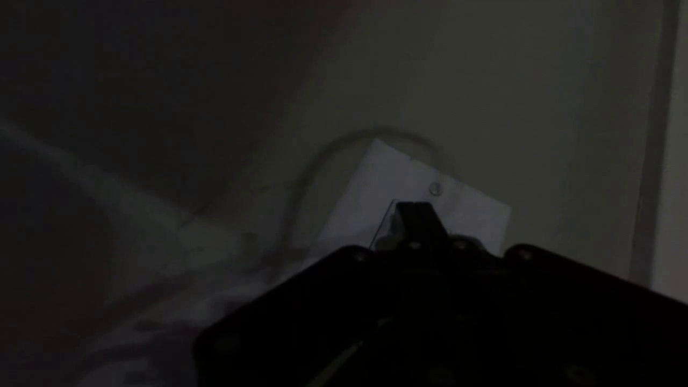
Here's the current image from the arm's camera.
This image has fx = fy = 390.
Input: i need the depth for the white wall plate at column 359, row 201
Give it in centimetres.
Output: About 19.8 cm.
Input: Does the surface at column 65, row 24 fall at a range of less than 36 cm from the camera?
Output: Yes.
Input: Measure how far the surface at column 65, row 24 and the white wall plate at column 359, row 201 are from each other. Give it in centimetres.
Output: About 17.9 cm.
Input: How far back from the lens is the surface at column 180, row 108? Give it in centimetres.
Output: About 20.0 cm.
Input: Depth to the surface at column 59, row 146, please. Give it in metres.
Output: About 0.184 m.
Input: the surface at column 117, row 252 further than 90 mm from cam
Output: Yes.
